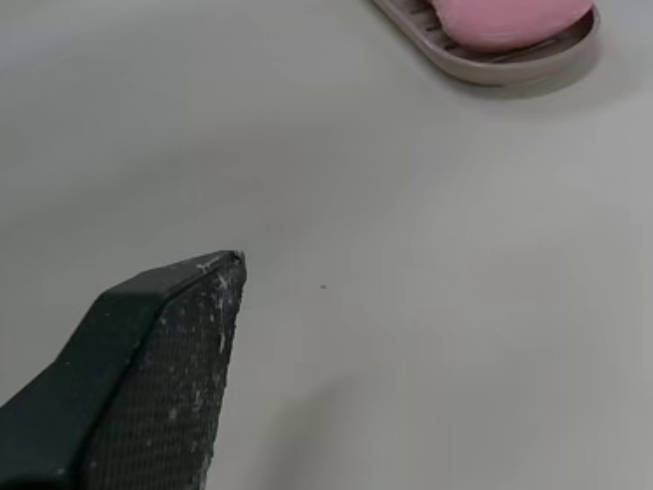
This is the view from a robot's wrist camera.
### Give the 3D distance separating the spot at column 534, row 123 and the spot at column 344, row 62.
~0.06m

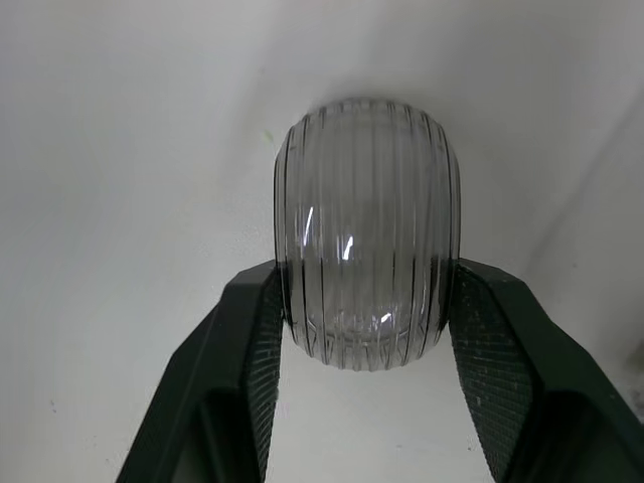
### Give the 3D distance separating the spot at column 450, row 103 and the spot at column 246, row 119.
~0.05m

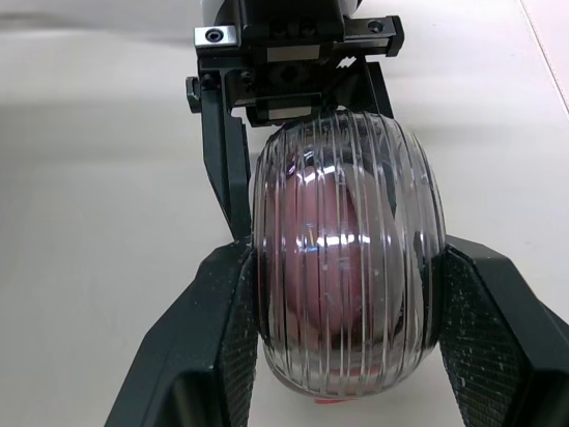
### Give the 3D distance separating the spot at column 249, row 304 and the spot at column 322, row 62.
~0.10m

